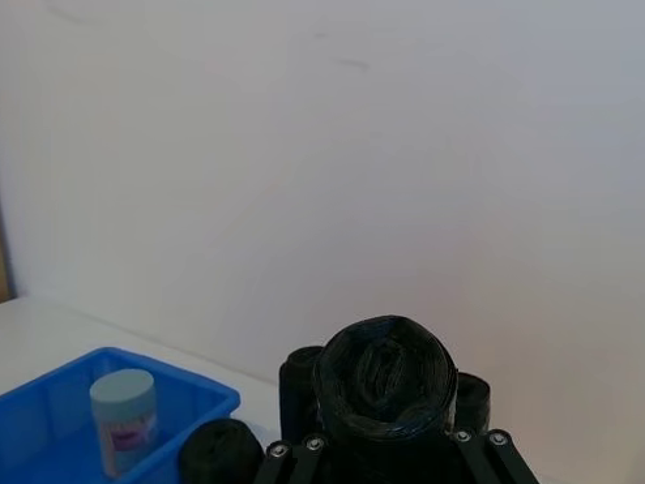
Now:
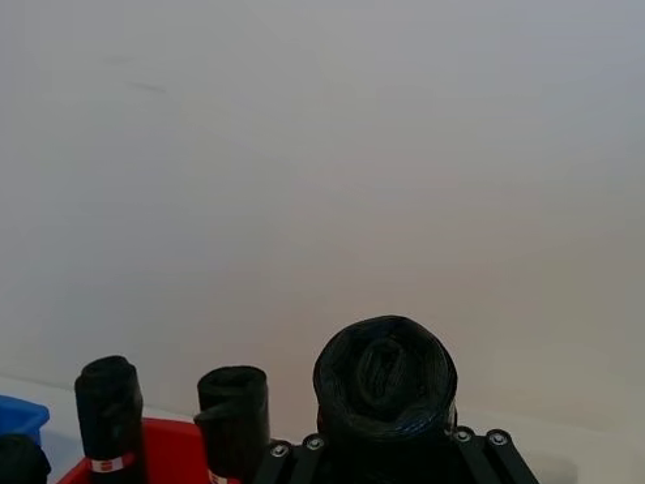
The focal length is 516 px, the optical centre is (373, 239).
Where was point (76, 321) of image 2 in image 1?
[260, 307]
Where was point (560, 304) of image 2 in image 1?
out of view
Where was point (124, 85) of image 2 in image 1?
[327, 62]
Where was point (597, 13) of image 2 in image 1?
out of view
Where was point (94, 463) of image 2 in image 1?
hidden
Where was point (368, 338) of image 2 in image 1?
on the gripper
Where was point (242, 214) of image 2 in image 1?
[444, 201]
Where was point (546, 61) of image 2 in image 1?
out of view
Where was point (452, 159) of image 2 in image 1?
out of view
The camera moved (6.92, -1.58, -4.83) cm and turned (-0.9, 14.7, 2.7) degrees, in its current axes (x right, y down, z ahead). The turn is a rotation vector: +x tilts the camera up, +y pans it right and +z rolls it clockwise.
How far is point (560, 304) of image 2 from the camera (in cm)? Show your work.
Match in image 1: out of view, so can't triangulate
Depth by eye ≈ 43.6 cm
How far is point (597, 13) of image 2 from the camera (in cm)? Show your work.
Match in image 1: out of view, so can't triangulate
Depth by eye ≈ 36.8 cm
